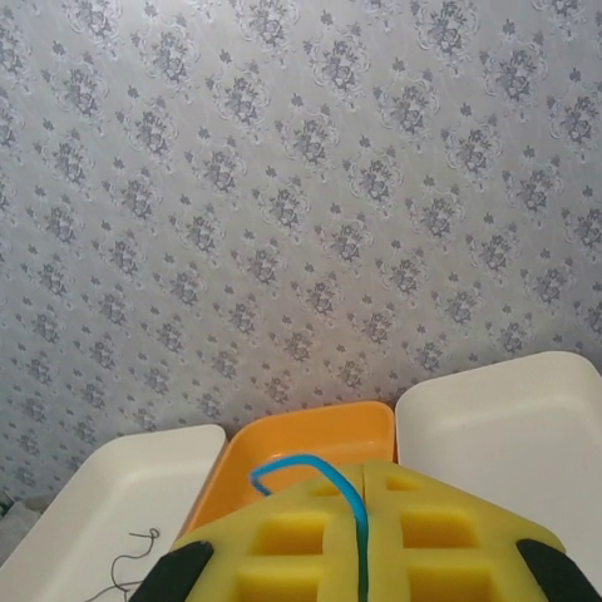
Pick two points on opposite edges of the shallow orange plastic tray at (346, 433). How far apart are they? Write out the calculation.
Physical size ≈ 26.1 cm
Opposite edges: (206, 482), (393, 416)
Size in the image = √((393 - 206)² + (482 - 416)²) = 198 px
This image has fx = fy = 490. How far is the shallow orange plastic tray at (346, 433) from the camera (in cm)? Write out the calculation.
Depth = focal length × physical size / size in the image = 490 × 26.1 / 198 = 64.6 cm
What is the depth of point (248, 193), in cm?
59.2
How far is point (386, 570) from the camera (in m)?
0.057
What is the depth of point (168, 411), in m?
0.769
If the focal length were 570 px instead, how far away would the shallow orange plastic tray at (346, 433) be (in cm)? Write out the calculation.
Depth = focal length × physical size / size in the image = 570 × 26.1 / 198 = 75.1 cm
